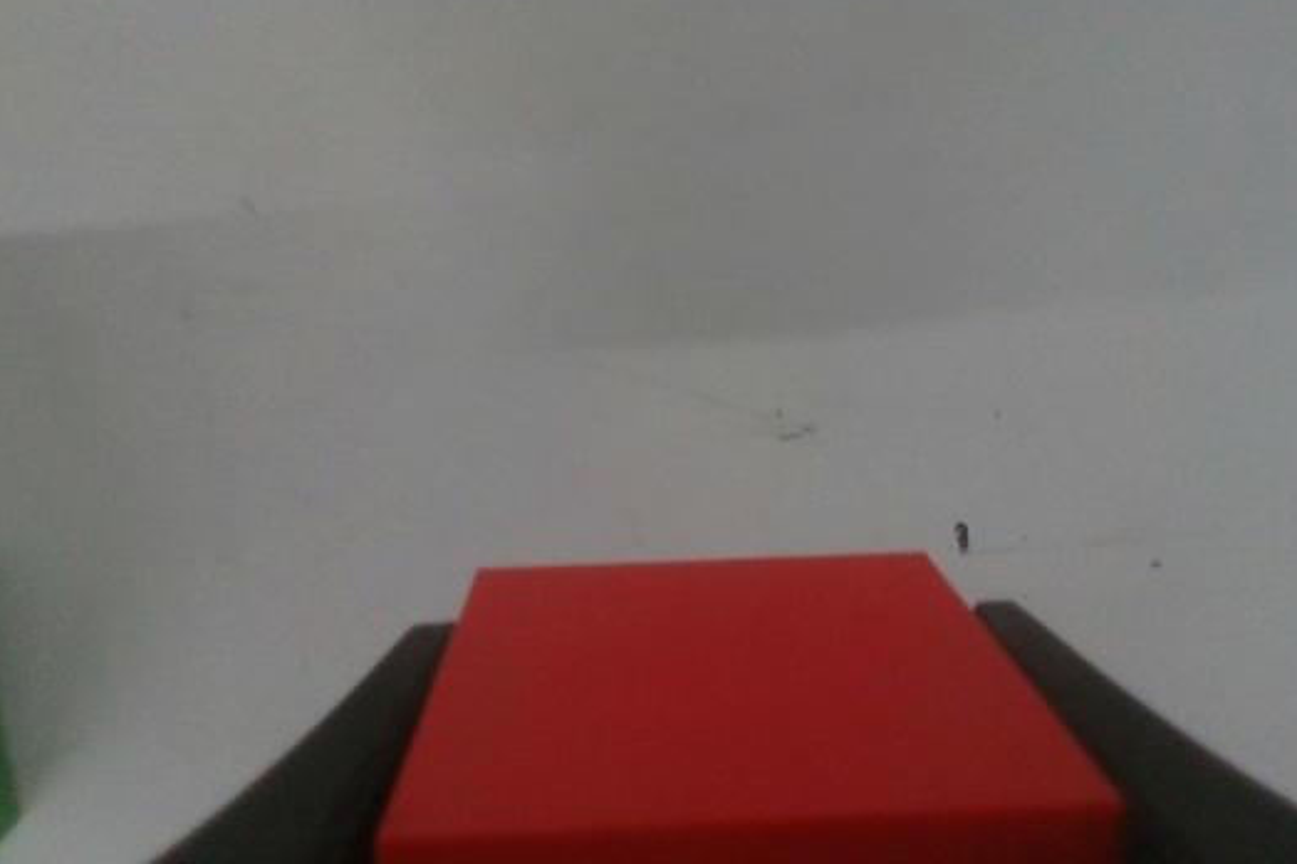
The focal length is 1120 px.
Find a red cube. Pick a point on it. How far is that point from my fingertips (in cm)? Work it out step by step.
Where the fingertips would meet: pixel (738, 693), depth ≈ 11.9 cm
Red cube: pixel (775, 711), depth ≈ 10.1 cm
Ahead = object depth - fingertip depth = 10.1 - 11.9 = -1.8 cm
Right of the fingertips ≈ 0.3 cm
Down from the fingertips ≈ -0.3 cm
Straight-line distance = sqrt(ahead^2 + right^2 + down^2) = sqrt((-1.8)^2 + 0.3^2 + (-0.3)^2) = 1.8 cm
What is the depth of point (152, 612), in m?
0.172
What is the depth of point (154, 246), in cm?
16.3
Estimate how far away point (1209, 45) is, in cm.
17.3
